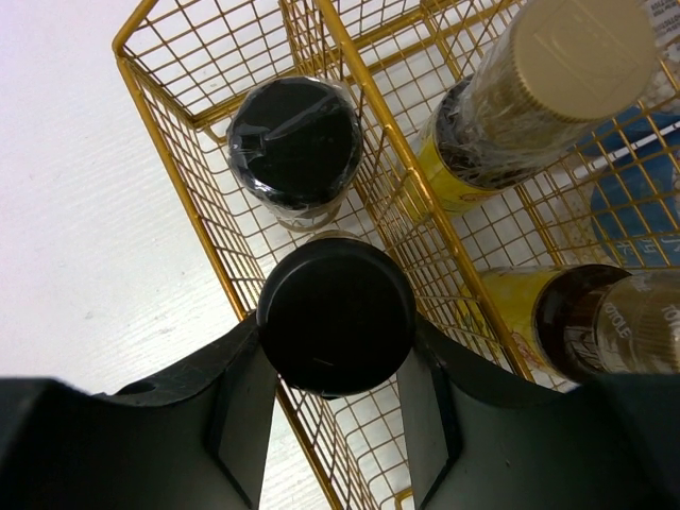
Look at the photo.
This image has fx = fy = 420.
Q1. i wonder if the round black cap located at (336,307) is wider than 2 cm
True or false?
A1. true

